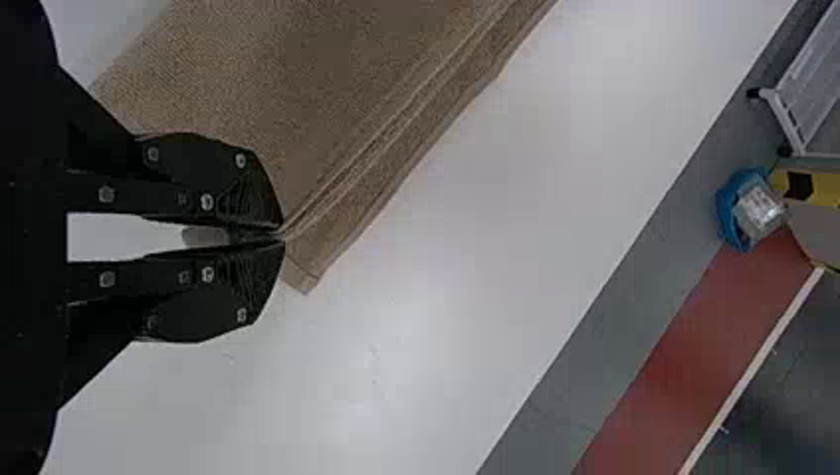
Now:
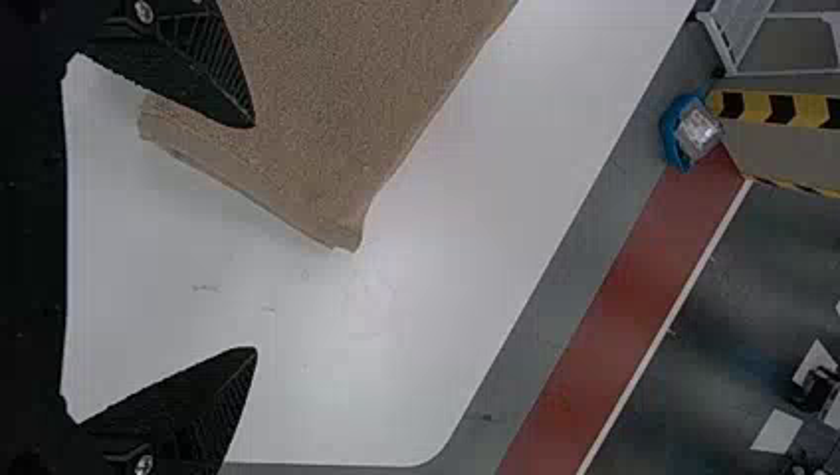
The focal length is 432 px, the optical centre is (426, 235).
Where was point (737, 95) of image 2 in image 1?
[806, 176]
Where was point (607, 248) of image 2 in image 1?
[651, 327]
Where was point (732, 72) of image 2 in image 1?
[799, 151]
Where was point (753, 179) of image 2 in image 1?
[825, 267]
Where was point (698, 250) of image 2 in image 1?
[757, 340]
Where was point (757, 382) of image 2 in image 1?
out of view
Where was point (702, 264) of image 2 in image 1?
[761, 356]
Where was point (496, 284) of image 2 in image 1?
[500, 360]
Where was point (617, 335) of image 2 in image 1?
[658, 426]
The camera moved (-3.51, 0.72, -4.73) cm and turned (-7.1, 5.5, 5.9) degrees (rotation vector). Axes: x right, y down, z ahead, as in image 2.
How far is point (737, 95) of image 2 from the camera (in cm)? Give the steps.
Same point in image 1: (806, 176)
Lens distortion: small
Corrected for the turn = (806, 176) rotated by (7.1, -5.5, -5.9) degrees = (737, 91)
Disparity in y = 91 − 95 = -4 px, too small to triangulate
Depth by eye ≈ 190.4 cm
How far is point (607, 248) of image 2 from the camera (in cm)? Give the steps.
Same point in image 1: (651, 327)
Lens distortion: small
Corrected for the turn = (651, 327) rotated by (7.1, -5.5, -5.9) degrees = (603, 249)
Disparity in x = 603 − 607 = -4 px, too small to triangulate
Depth by eye ≈ 198.4 cm
